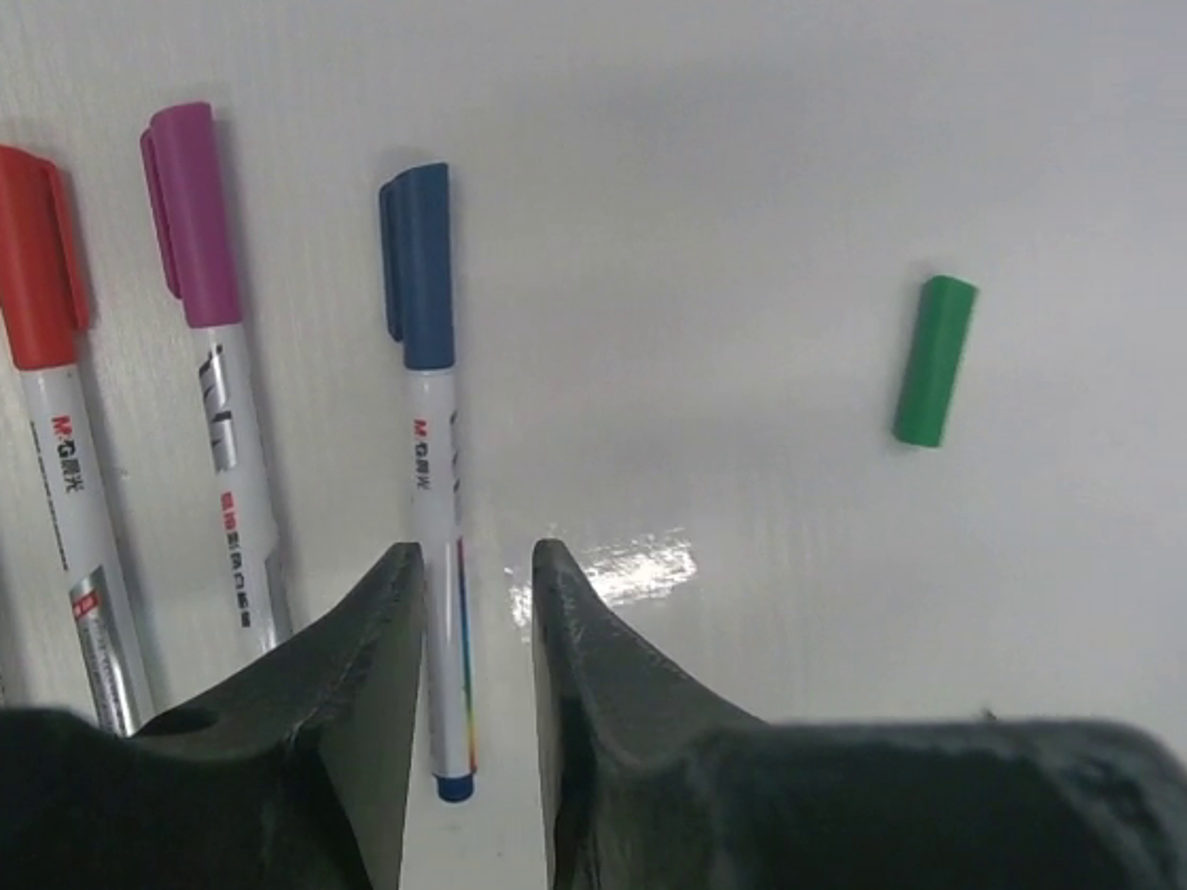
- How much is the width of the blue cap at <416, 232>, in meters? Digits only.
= 0.014
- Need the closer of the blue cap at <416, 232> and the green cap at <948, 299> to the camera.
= blue cap
